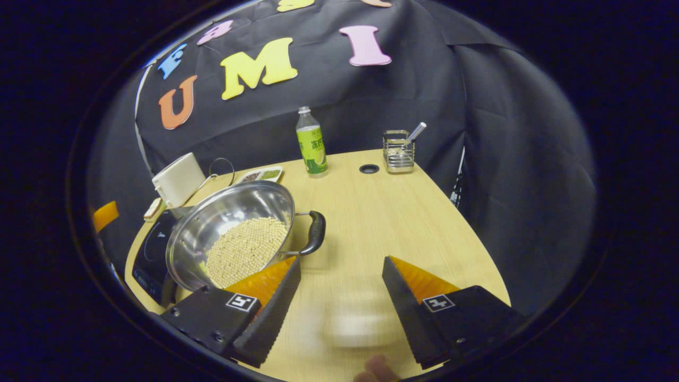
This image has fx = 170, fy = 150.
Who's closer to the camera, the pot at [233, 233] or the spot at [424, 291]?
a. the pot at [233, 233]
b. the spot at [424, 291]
b. the spot at [424, 291]
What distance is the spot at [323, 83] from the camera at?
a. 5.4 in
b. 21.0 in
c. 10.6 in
b. 21.0 in
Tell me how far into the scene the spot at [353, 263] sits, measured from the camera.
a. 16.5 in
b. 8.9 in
b. 8.9 in
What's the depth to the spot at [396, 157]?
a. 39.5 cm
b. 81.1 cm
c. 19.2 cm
a. 39.5 cm
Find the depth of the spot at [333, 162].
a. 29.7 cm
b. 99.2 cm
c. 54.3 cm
c. 54.3 cm
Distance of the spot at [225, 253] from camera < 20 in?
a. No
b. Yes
b. Yes
